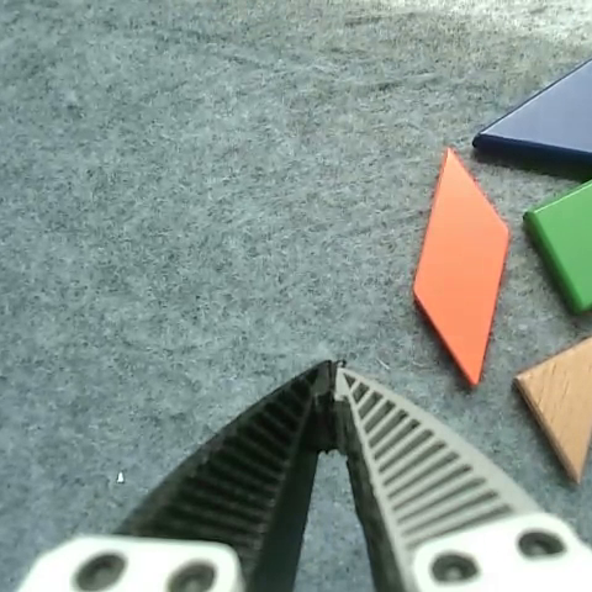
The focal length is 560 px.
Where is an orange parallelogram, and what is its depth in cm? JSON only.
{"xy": [461, 263], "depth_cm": 17.1}
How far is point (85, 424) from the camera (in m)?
0.181
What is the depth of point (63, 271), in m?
0.191
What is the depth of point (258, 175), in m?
0.191
